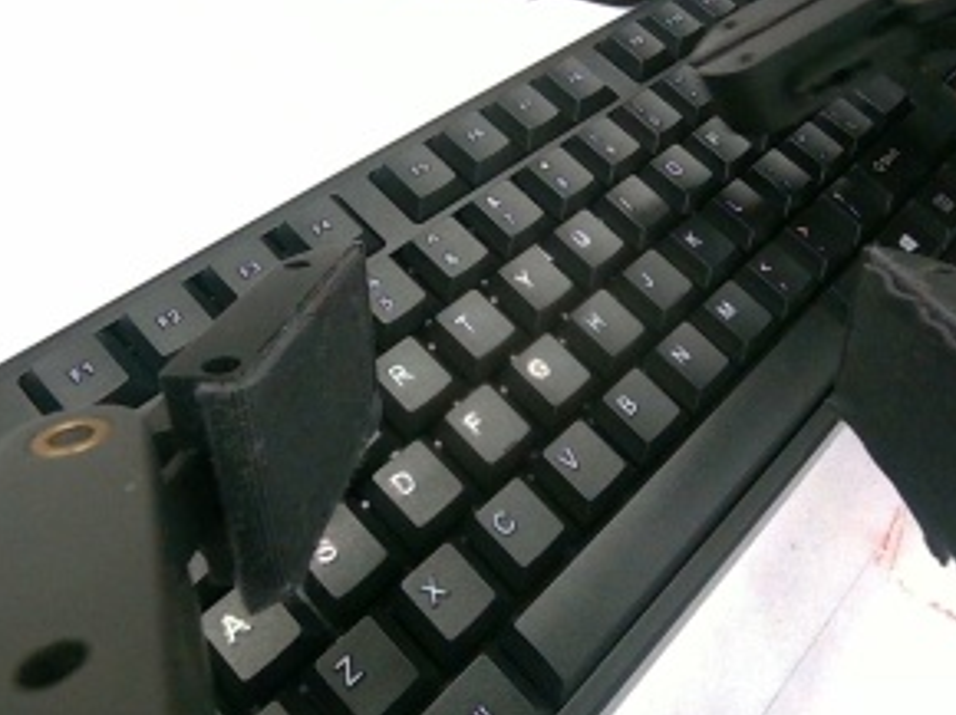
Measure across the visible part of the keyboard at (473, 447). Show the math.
Real size ≈ 13.0 cm
Endpoints: (324, 184), (614, 697)
Size in the image = √((614 − 324)² + (697 − 184)²) = 589 px
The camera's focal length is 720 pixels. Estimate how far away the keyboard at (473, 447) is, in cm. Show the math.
Distance from the camera = focal length × real size / size in the image = 720 × 13.0 / 589 = 15.9 cm
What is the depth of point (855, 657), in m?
0.158
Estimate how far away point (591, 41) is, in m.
0.214
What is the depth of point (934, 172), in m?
0.221
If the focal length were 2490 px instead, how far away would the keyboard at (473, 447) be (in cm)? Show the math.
Distance from the camera = focal length × real size / size in the image = 2490 × 13.0 / 589 = 55.0 cm
